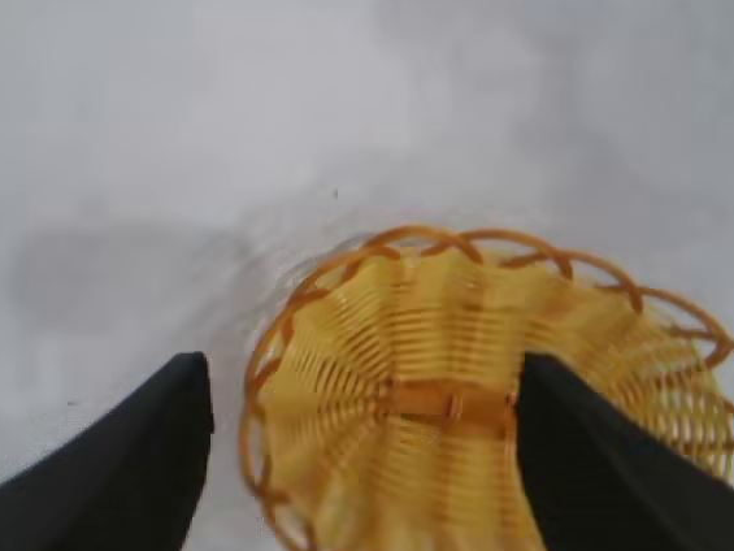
<question>What is the depth value of the woven bowl at (461, 411)? Reply in plain English.</question>
<answer>Its depth is about 222 millimeters.</answer>
<question>How far is it from the woven bowl at (461, 411) over to the point at (21, 190)? Reply in plain English.</question>
<answer>Somewhere around 168 millimeters.</answer>
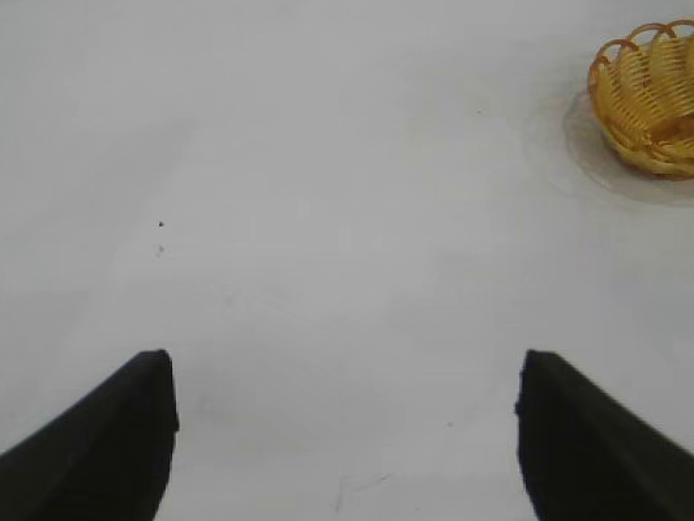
<question>What is the depth value of the basket at (682, 94)? Reply in plain English.</question>
<answer>Its depth is about 446 millimeters.</answer>
<question>How far is it from the basket at (682, 94) over to the point at (210, 46)? Reply in plain English.</question>
<answer>Somewhere around 338 millimeters.</answer>
